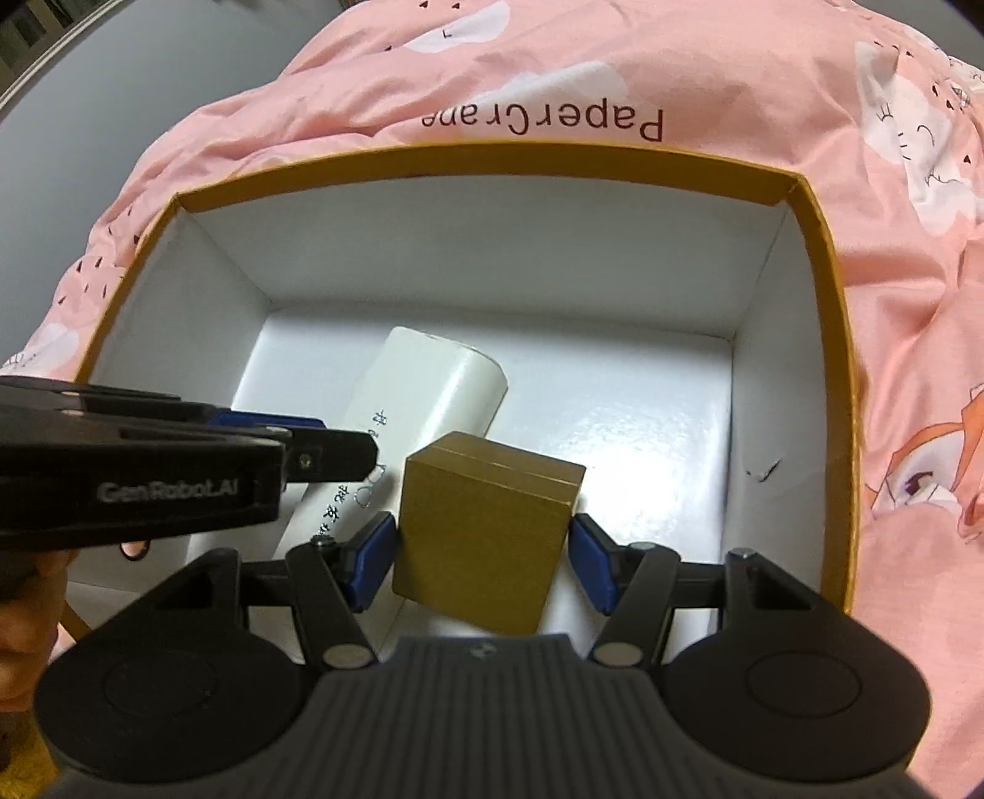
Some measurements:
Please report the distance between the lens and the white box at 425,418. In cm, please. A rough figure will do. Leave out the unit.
20
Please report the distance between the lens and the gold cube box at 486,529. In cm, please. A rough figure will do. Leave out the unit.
13
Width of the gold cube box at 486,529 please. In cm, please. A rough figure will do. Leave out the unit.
5
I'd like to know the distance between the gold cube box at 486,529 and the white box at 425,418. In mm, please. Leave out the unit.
78
